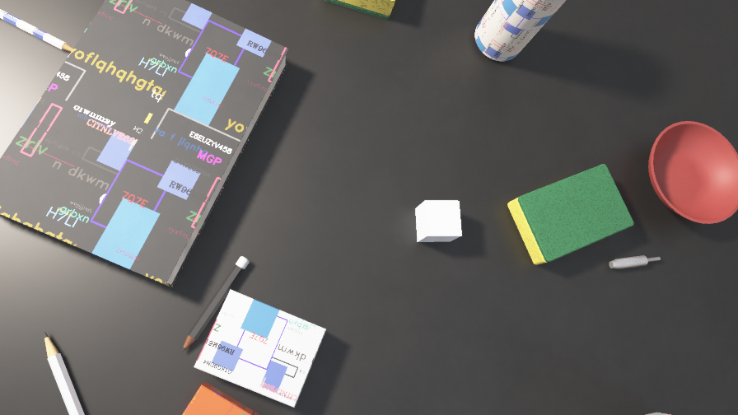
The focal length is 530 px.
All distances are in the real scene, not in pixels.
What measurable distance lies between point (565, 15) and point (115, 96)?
1.555ft

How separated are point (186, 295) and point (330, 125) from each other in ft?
0.67

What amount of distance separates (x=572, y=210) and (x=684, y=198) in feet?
0.50

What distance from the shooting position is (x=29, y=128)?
434mm

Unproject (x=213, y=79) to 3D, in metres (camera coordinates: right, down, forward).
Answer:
(-0.138, -0.114, 0.472)

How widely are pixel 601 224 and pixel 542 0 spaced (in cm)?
21.5

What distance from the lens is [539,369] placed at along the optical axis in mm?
498

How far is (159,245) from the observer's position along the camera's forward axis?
0.43m

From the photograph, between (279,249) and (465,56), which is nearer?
(279,249)

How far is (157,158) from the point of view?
1.469 ft

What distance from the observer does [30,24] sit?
1.590 feet

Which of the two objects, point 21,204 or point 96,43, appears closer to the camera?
point 21,204

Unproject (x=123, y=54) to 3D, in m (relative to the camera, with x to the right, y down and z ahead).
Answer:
(-0.214, -0.133, 0.462)

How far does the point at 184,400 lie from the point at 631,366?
414 mm

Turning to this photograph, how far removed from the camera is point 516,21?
49.5cm

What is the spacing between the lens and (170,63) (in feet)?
1.54

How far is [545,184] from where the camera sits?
1.782ft

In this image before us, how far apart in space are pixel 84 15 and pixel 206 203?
0.22 m

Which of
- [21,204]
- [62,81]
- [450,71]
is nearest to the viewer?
[21,204]

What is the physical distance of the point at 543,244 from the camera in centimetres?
49.6

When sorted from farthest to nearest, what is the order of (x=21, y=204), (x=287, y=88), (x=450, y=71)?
(x=450, y=71) → (x=287, y=88) → (x=21, y=204)

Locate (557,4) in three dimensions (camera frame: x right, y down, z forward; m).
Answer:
(0.165, -0.178, 0.466)
